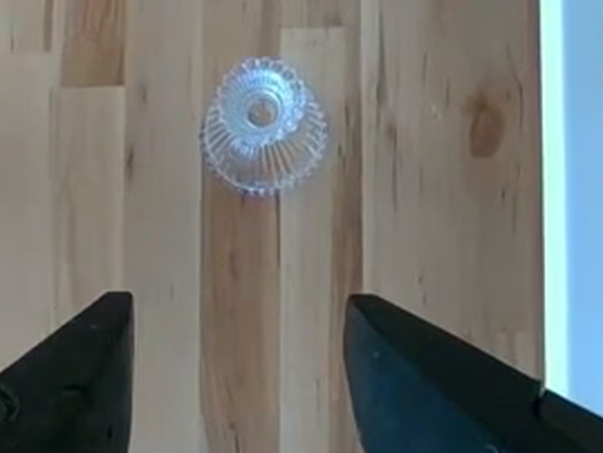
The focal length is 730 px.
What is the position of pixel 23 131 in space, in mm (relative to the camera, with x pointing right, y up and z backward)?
(-161, 55, -401)

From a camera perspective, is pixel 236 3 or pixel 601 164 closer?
pixel 601 164

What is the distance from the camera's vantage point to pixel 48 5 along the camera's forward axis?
0.405m

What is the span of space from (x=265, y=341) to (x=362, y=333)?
30.6 centimetres

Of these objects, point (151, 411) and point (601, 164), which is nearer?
point (601, 164)

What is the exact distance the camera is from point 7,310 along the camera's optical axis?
15.55 inches

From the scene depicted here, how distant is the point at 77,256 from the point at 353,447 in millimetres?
183

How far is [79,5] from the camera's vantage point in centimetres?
40.6

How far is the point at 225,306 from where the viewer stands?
401 mm

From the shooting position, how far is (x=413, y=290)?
0.406 m

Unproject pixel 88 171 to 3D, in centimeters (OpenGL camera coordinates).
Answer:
(-12.2, 3.1, -40.1)

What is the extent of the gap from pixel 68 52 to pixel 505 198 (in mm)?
256

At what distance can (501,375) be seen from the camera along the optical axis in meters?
0.082

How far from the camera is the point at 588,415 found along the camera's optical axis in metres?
0.074

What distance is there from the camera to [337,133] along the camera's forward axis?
40.9 centimetres

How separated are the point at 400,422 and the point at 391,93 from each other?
338mm

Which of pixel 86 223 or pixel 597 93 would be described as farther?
pixel 86 223

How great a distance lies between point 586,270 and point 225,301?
201 mm

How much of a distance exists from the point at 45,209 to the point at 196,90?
0.359ft

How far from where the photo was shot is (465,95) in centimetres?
41.2

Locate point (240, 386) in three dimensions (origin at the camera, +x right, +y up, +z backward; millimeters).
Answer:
(-34, -88, -399)
